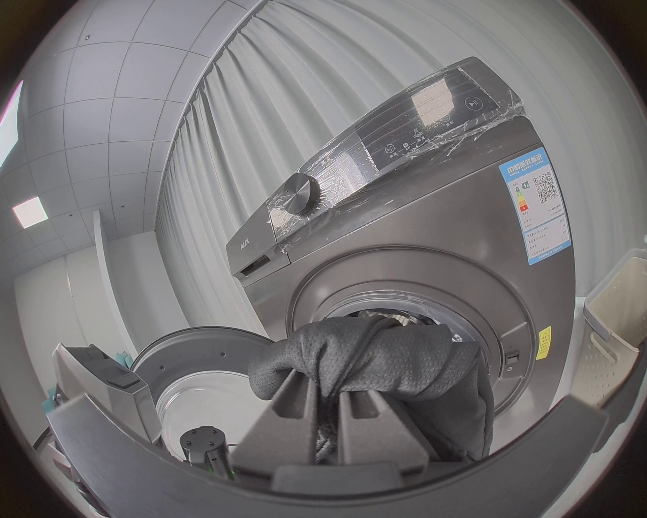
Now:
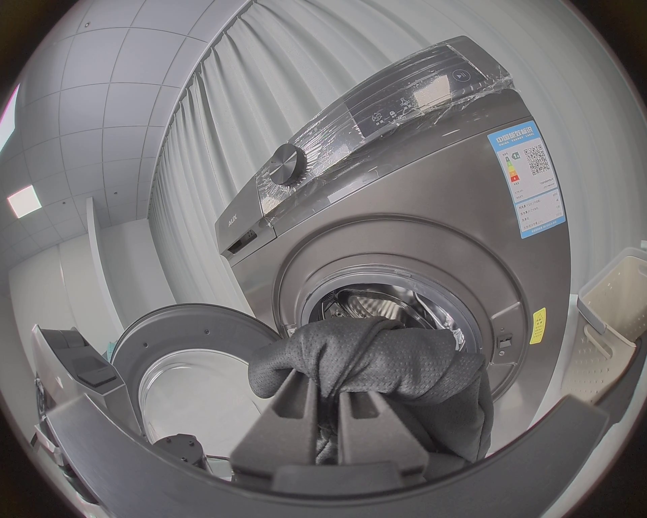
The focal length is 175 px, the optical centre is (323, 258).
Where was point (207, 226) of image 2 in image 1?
[215, 242]
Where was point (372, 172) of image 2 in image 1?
[387, 205]
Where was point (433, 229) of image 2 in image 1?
[445, 258]
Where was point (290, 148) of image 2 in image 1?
[303, 177]
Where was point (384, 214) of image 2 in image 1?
[398, 244]
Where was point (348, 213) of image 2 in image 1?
[363, 243]
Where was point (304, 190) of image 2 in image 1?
[318, 220]
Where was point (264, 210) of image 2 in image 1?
[278, 238]
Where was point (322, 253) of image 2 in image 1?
[336, 279]
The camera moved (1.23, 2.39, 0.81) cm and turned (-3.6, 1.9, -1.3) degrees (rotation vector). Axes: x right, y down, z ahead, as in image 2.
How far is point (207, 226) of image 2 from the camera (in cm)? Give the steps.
Same point in image 1: (215, 242)
Lens distortion: too large to triangulate
Estimated depth ≈ 133.5 cm
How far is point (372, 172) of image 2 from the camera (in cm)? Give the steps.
Same point in image 1: (387, 205)
Lens distortion: too large to triangulate
Estimated depth ≈ 17.8 cm
